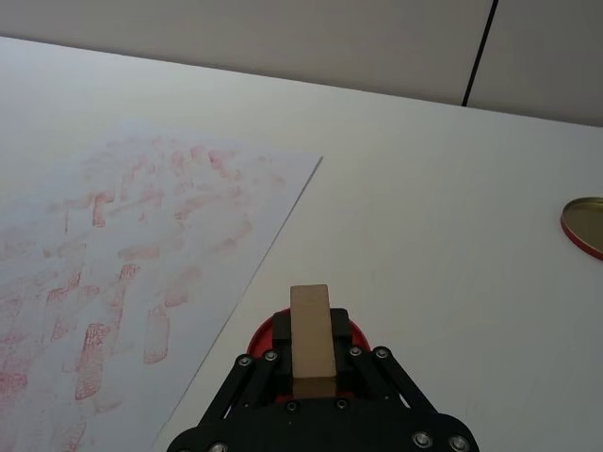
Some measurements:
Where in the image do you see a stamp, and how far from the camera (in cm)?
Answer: column 312, row 359, 14.8cm
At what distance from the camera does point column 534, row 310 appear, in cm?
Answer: 22.2cm
